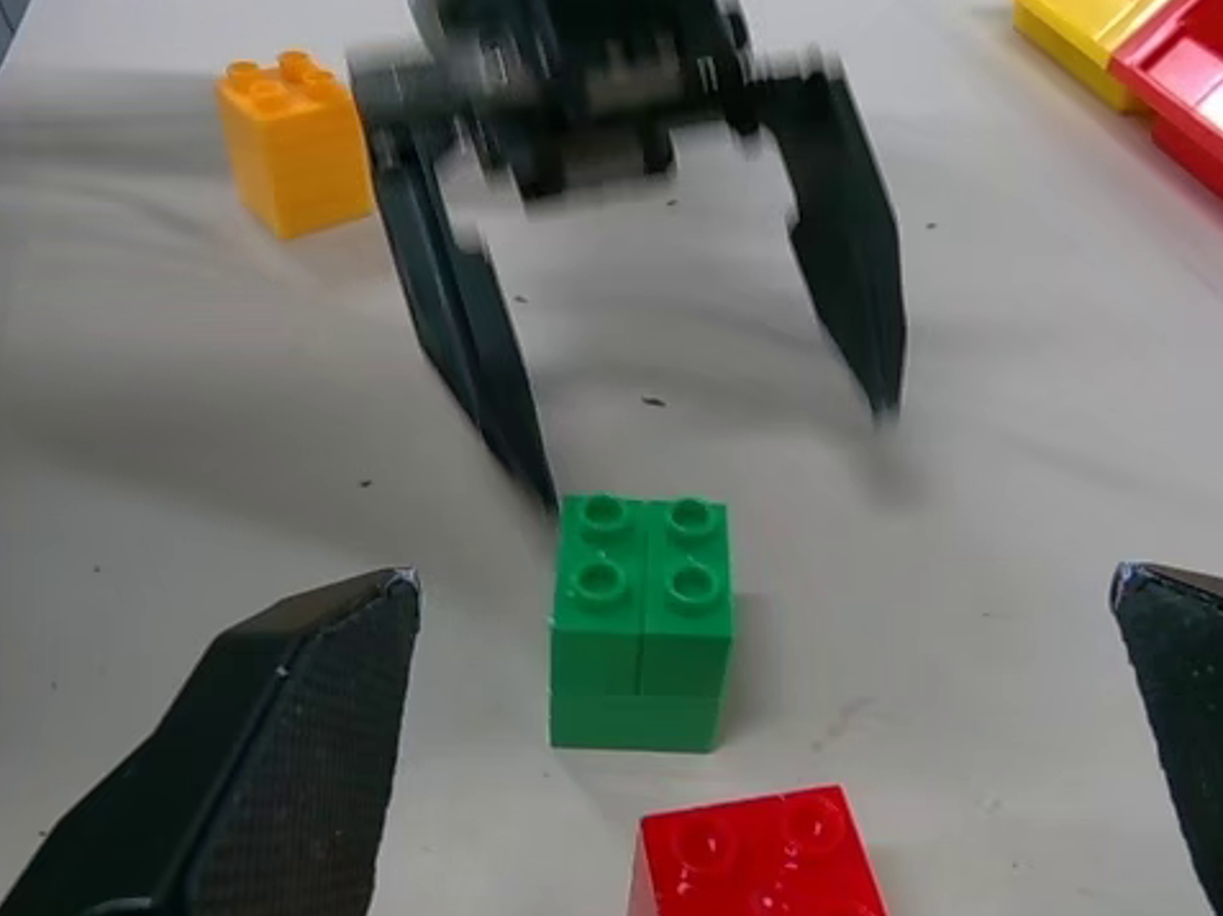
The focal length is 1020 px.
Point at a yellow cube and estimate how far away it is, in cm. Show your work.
Position in the image: (293, 137)
Endpoints: (277, 63), (314, 229)
Span in the image = √((314 - 277)² + (229 - 63)²) = 170 px
True span ≈ 4.7 cm
Distance = focal length × true span / span in the image = 1020 × 4.7 / 170 = 28.2 cm
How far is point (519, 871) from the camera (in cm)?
17.0
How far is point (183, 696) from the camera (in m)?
0.069
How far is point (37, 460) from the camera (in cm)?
22.6
